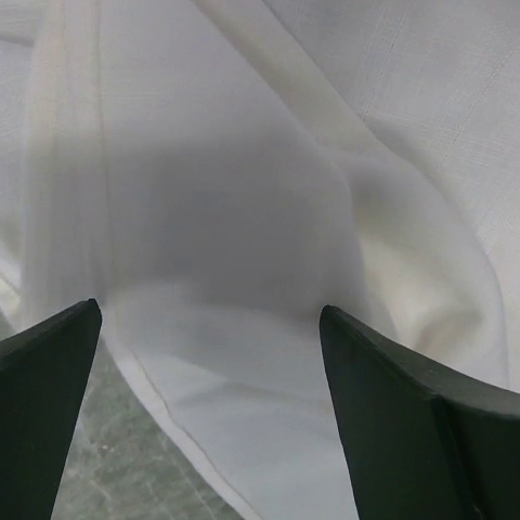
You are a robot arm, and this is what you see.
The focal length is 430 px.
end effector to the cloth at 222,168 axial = 3.2 cm.
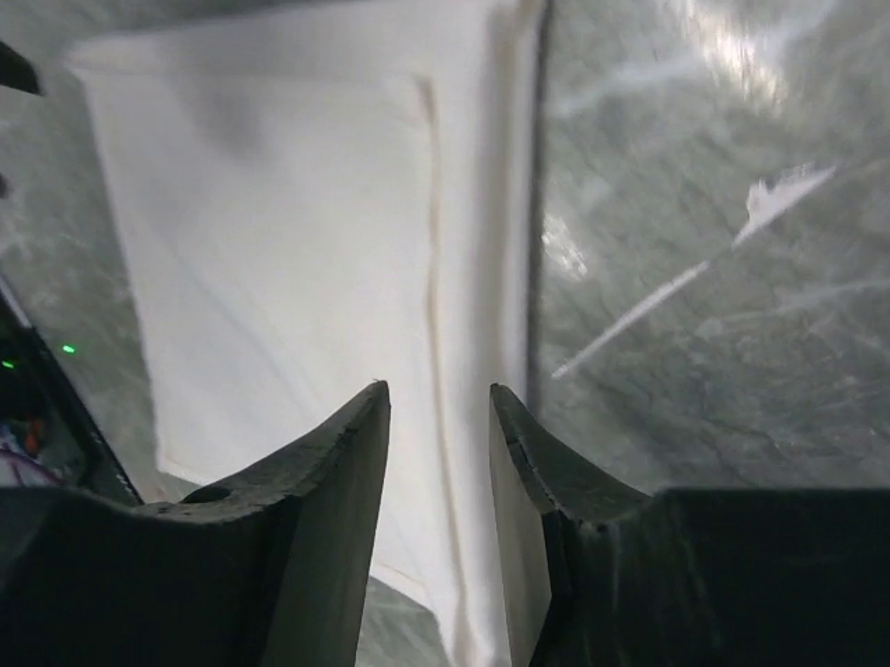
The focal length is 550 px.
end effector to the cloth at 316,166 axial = 11.2 cm.
